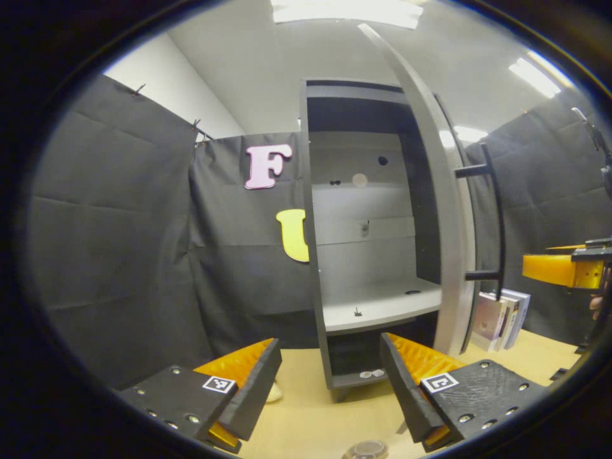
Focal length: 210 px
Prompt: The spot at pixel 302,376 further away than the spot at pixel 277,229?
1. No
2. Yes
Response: 1

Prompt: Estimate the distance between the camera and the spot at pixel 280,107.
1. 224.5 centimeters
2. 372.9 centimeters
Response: 1

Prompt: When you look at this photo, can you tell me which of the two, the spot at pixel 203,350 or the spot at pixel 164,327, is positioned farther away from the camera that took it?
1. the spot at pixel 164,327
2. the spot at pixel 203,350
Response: 2

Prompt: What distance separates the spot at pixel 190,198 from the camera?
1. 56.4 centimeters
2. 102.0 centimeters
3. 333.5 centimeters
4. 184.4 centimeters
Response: 2

